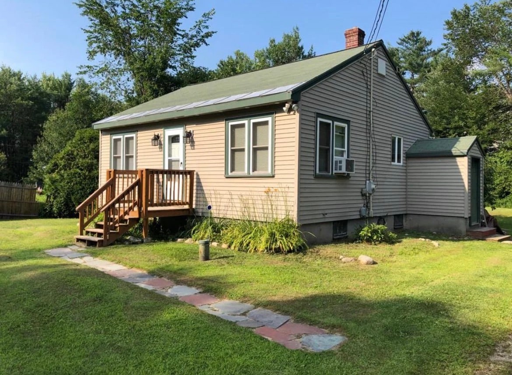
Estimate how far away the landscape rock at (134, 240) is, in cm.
894.5
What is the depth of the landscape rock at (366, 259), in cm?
689.1
